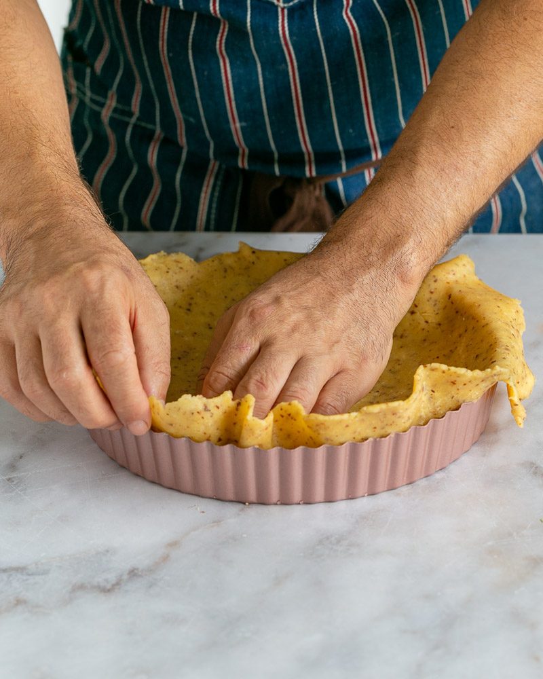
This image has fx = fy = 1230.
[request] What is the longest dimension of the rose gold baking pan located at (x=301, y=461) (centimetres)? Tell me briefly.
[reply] Best guess, 23.5 centimetres.
